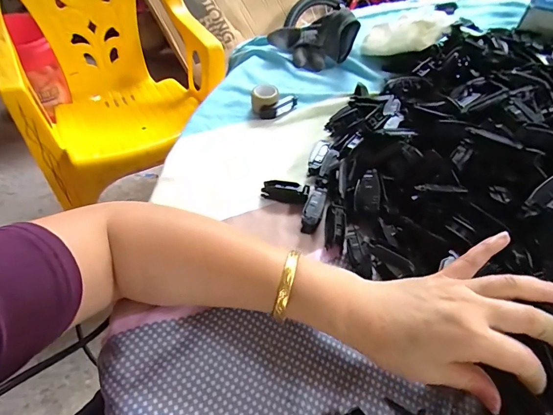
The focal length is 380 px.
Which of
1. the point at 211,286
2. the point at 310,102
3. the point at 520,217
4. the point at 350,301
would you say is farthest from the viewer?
the point at 310,102

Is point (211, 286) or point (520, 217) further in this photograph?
point (520, 217)

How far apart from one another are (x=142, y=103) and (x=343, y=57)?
92.6cm

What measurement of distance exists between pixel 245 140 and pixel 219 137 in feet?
0.104

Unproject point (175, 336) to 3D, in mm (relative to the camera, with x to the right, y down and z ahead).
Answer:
(-79, 101, 297)

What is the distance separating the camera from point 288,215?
37.7cm

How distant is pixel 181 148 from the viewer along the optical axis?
1.488 ft

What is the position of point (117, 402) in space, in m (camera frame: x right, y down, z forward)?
(-0.113, 0.138, 0.268)

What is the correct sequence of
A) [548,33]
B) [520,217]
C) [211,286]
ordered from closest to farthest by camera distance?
[211,286]
[520,217]
[548,33]

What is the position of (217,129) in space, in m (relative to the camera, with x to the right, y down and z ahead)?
(-0.074, -0.097, 0.472)

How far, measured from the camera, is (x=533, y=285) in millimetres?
248

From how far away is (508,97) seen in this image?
0.380 meters

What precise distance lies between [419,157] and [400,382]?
0.661 ft

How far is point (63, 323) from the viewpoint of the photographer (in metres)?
0.251

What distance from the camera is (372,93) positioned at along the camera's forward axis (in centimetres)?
51.0

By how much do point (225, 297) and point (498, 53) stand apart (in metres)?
0.514

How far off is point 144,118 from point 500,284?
1276 millimetres

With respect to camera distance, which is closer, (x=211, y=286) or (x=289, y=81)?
(x=211, y=286)

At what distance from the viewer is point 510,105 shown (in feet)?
1.231

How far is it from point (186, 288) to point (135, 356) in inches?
2.49

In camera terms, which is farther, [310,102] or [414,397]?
[310,102]

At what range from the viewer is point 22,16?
4.744 feet

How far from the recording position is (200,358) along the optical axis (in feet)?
0.936
